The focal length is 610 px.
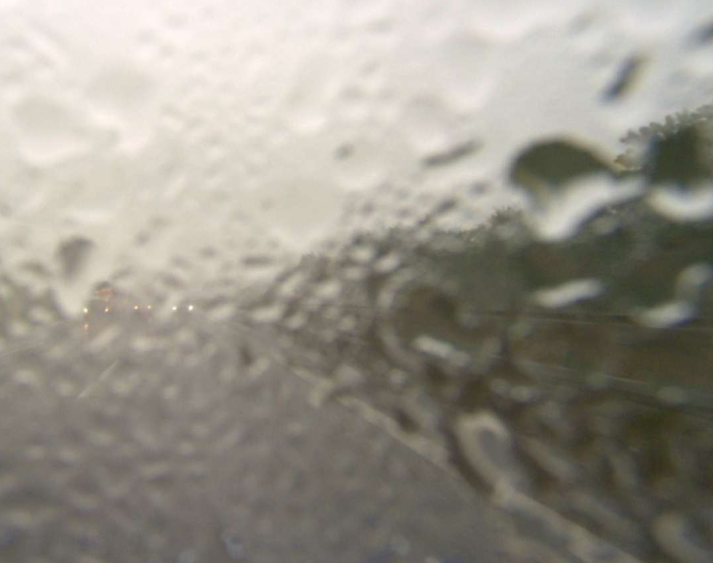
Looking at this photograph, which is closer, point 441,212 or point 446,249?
point 446,249

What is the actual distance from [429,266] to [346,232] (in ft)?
241

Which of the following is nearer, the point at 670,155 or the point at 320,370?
the point at 320,370

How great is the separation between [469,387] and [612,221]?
40.5 m

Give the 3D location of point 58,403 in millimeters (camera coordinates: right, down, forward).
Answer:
(-4711, 1936, 8635)

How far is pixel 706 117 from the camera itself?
141 ft

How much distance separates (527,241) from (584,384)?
5088 cm

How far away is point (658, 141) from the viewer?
150ft

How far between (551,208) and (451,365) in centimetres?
5134

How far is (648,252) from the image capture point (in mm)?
45676

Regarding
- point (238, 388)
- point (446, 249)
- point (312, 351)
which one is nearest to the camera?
point (238, 388)

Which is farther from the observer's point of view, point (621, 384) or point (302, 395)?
point (302, 395)

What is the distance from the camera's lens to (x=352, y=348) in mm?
14694

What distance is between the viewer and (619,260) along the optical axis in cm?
4743

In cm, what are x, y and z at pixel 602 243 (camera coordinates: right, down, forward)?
(1553, -245, 4873)

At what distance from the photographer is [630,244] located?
4714cm

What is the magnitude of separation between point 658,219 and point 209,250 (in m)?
47.5

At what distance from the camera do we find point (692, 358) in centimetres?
589

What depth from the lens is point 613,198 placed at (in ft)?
160

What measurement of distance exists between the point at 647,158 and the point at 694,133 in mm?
5805

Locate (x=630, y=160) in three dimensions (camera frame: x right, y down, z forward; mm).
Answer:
(17327, -8165, 49648)

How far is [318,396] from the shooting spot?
32.1ft

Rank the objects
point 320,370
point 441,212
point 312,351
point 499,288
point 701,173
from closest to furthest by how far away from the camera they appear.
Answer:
point 320,370, point 312,351, point 701,173, point 499,288, point 441,212
